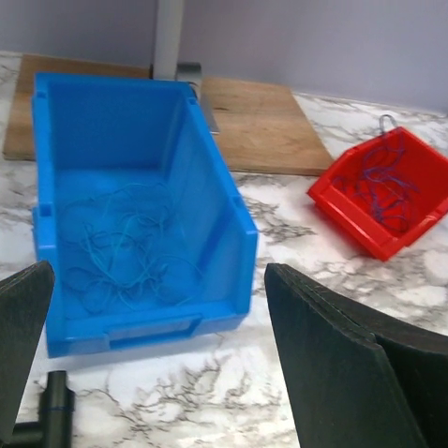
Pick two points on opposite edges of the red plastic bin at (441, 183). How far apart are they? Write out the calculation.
Real size ~ 12.0 cm
Opposite edges: (350, 149), (431, 225)
Size in the image = sqrt((431 - 350)**2 + (225 - 149)**2) = 111 px
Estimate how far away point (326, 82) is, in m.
0.680
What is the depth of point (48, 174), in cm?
25.9
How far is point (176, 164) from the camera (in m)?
0.397
